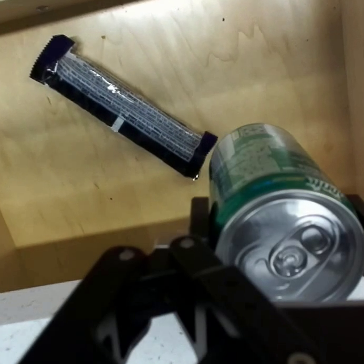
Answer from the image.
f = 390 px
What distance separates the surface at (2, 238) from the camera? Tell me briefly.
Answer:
Depth: 383 millimeters.
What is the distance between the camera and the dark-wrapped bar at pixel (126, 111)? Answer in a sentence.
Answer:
Its depth is about 318 millimeters.
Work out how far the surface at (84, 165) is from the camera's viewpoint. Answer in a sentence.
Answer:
I'd say 360 millimeters.
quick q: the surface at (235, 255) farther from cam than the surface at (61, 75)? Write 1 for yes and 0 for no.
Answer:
0
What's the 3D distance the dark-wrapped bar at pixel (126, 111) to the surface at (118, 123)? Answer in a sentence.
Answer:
I get 14 millimeters.
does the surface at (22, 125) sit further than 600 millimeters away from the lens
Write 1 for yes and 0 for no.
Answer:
0
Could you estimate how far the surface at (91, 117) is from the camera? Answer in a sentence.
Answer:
It's 344 millimeters away.
